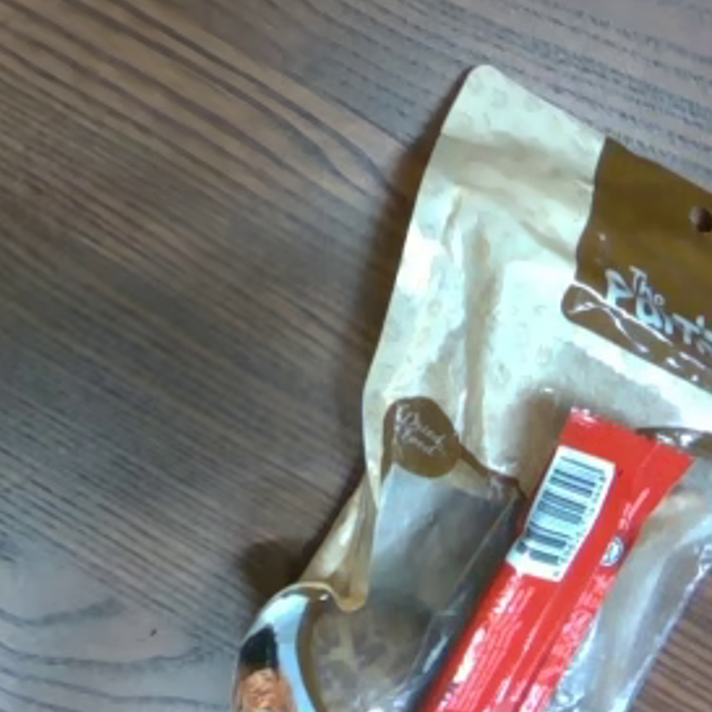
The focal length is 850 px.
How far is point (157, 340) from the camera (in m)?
0.251
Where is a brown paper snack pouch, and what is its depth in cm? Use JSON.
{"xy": [595, 296], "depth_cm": 21.2}
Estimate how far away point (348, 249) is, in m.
0.247
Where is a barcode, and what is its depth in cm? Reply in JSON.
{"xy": [572, 491], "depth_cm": 20.3}
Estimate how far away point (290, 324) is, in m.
0.250
